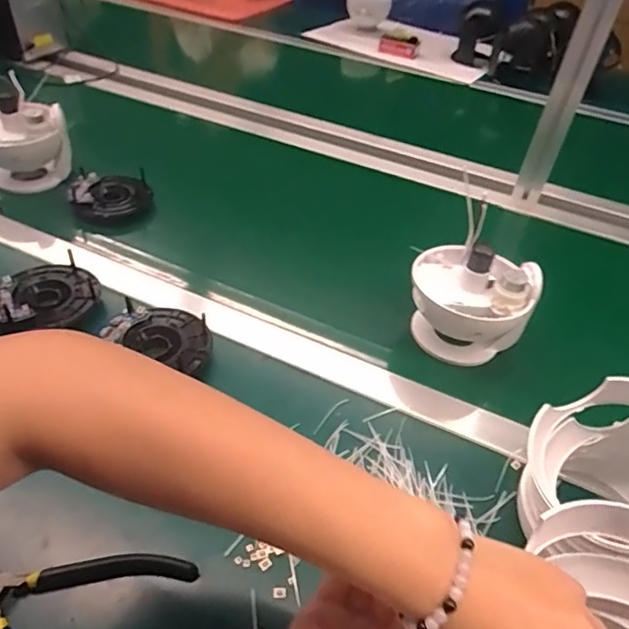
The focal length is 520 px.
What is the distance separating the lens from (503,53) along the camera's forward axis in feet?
4.186

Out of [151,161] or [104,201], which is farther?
[151,161]

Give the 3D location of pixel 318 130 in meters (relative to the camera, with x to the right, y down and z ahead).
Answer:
(0.008, -0.325, 0.922)

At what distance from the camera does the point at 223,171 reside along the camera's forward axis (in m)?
0.999

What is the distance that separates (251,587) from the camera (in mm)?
359

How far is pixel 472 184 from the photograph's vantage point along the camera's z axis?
0.888m

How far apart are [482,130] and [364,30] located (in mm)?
481

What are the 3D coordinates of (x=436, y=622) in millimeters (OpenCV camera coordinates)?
(52, 131, 222)

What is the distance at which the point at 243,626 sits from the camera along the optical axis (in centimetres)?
35.8

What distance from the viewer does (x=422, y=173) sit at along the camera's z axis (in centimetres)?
89.5

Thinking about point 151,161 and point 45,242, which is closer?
point 45,242

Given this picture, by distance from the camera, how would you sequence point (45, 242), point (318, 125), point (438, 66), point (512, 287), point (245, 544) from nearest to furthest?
1. point (245, 544)
2. point (512, 287)
3. point (45, 242)
4. point (318, 125)
5. point (438, 66)

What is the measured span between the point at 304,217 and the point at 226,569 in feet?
2.345

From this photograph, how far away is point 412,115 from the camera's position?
1.480 m

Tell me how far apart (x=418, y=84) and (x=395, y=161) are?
0.630 metres

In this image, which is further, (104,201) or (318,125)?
(318,125)

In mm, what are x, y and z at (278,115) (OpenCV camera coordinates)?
(-66, -365, 955)

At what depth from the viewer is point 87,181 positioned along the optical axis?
67.0 centimetres

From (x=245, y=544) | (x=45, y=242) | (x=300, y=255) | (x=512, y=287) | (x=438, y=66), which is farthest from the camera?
(x=438, y=66)

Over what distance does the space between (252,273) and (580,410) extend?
0.781m

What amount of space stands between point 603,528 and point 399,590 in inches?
6.23

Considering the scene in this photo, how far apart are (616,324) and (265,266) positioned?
65.7cm

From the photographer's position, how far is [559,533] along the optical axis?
0.311 meters
